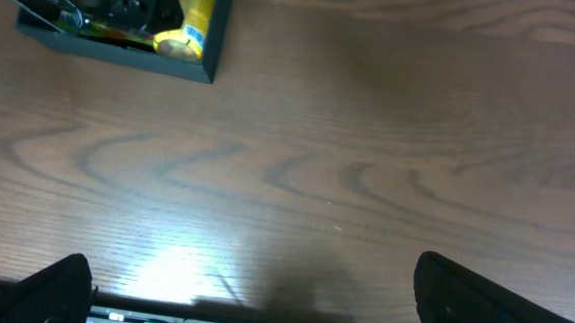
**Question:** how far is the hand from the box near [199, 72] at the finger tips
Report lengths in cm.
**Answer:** 31.2

